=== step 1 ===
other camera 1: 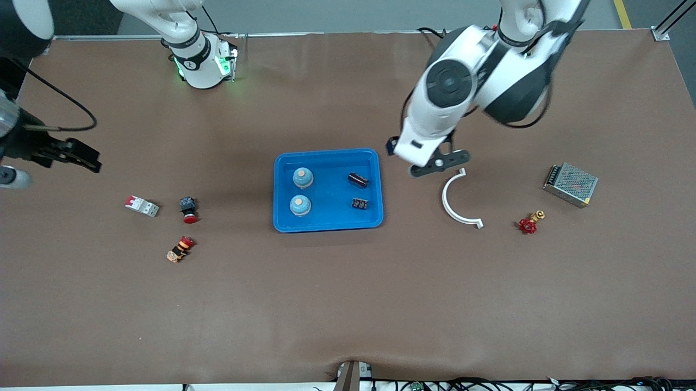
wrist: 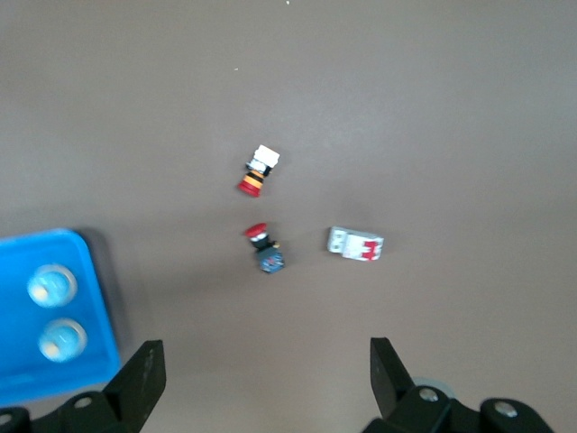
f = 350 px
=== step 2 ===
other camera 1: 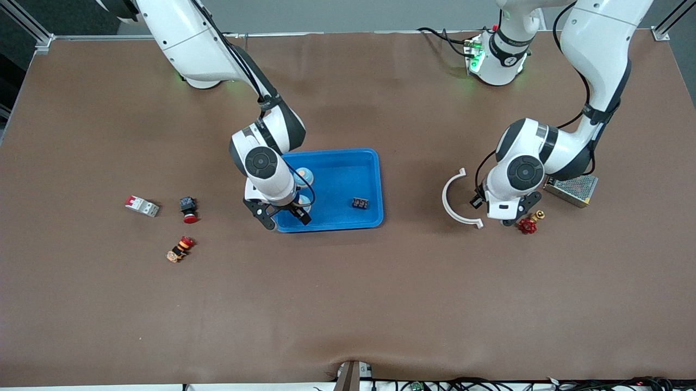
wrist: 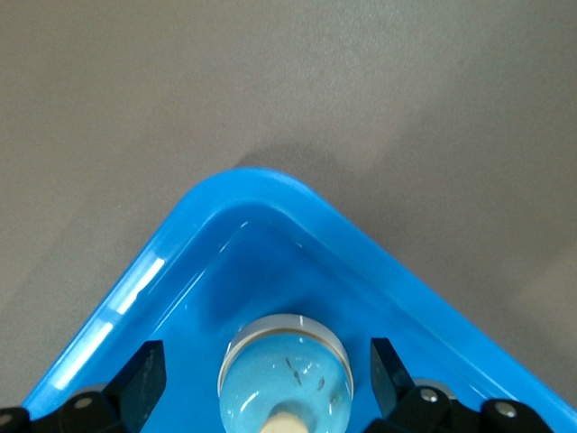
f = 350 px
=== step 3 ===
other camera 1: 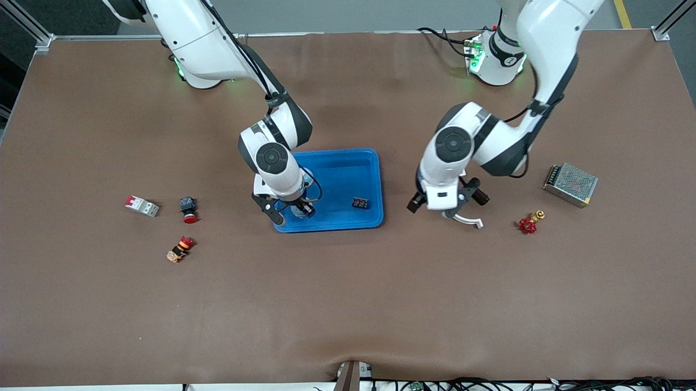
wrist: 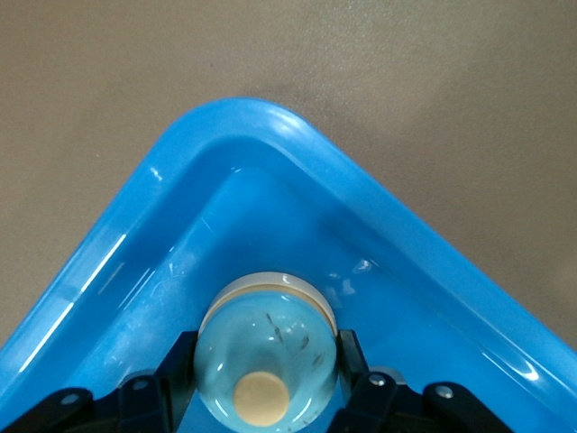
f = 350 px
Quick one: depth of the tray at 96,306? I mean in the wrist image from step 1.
The depth is 55.0 centimeters.
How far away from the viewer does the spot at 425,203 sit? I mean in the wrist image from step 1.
Close to 58.8 centimeters.
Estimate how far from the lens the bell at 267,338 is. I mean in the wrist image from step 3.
About 12.4 centimeters from the camera.
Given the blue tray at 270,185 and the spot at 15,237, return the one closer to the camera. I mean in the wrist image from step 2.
The blue tray at 270,185 is nearer the lens.
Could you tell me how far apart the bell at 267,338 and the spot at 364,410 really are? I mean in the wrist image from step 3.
My estimate is 4.3 centimeters.
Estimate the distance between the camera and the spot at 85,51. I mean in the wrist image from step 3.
Roughly 14.5 centimeters.
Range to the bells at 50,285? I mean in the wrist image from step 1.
It's 53.3 centimeters away.
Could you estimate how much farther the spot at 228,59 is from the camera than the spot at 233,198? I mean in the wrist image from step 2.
The spot at 228,59 sits 2.3 centimeters further back.
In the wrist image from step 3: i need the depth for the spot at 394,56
Somewhere near 14.5 centimeters.
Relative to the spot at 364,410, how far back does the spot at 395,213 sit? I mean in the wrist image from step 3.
Something like 3.0 centimeters.
